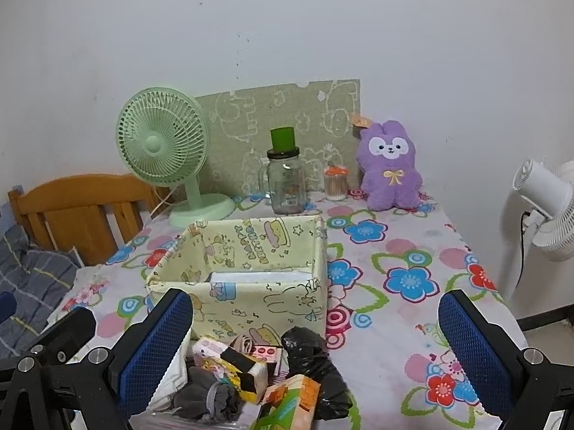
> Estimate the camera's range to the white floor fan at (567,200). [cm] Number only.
54.1
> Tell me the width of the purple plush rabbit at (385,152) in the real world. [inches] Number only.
4.6
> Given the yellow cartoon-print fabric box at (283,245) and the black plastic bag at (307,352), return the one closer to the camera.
black plastic bag
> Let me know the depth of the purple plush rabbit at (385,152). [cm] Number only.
63.7
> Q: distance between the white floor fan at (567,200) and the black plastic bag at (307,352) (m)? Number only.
0.712
